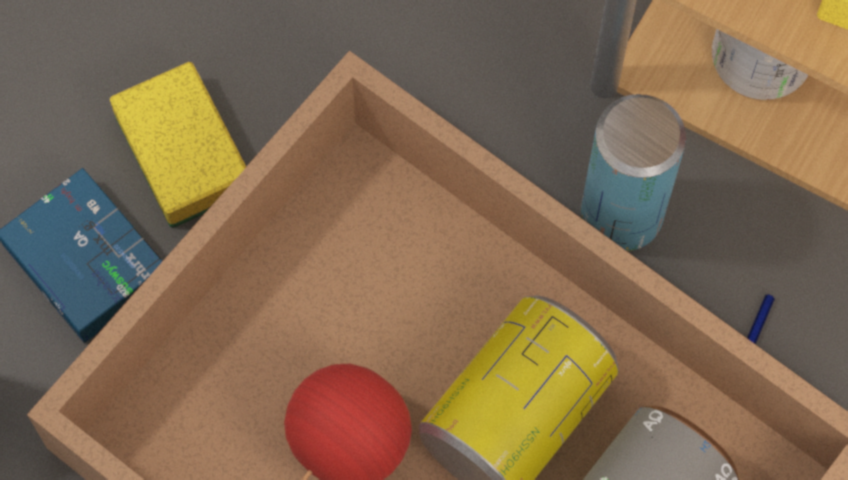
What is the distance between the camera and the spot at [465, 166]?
138 centimetres
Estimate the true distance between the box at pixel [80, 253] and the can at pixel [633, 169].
35 centimetres
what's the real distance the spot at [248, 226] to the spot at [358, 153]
10 centimetres
